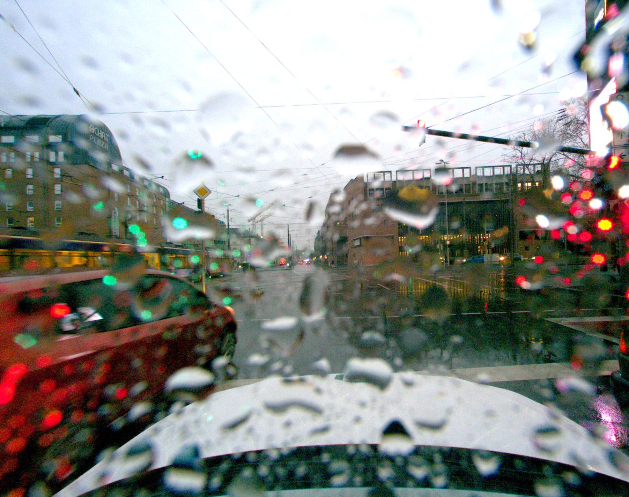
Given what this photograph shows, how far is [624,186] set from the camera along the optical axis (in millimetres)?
10524

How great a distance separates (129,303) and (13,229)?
15105mm

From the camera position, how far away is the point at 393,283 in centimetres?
6443

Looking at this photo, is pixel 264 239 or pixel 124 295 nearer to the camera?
pixel 124 295

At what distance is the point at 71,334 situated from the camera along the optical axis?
2515 mm

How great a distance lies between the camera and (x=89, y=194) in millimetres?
59677

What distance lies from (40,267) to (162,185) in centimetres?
903

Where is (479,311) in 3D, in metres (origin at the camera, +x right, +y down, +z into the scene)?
(4.57, 1.70, 7.94)

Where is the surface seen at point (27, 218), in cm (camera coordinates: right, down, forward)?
(-4793, -488, 5991)

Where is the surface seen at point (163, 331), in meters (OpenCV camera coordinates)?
(-1.52, 0.85, 3.41)

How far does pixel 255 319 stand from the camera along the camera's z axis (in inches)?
318

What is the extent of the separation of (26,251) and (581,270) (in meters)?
23.1

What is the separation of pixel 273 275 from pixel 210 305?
5460 centimetres

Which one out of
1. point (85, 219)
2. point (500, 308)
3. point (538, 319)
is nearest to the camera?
point (538, 319)

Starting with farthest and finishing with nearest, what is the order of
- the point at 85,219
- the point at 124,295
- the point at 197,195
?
the point at 85,219, the point at 197,195, the point at 124,295

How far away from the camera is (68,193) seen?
195ft

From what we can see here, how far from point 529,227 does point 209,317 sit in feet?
234

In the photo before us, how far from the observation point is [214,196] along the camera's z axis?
11349 mm

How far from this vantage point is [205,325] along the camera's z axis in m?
4.10

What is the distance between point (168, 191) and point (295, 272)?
4800cm

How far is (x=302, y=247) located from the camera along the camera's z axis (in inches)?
2316

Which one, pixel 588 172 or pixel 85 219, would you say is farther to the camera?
pixel 85 219

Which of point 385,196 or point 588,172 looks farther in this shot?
point 385,196
